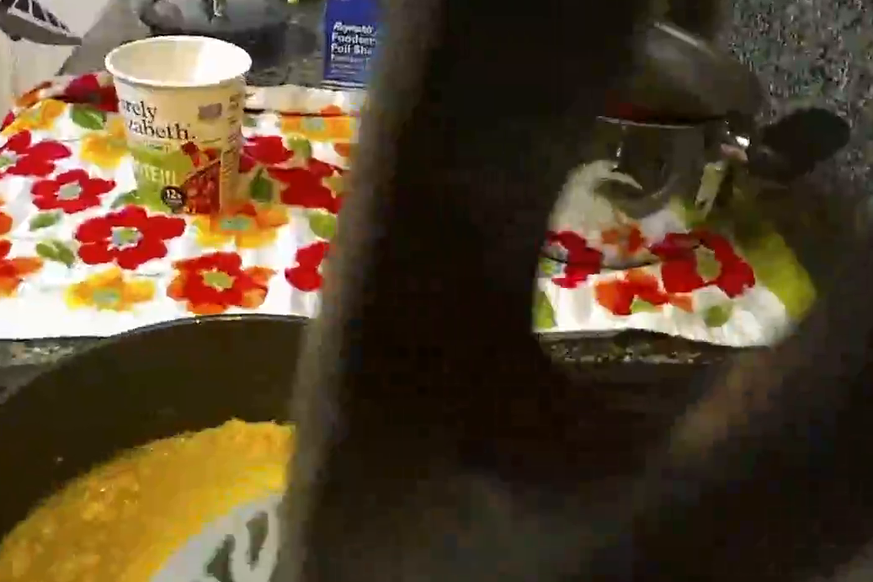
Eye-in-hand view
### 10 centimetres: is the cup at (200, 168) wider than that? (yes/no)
no

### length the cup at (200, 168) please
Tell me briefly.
The real-world length of the cup at (200, 168) comes to approximately 4.6 inches.

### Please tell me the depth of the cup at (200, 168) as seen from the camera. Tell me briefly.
Measured from the camera, the cup at (200, 168) is 20.3 inches away.

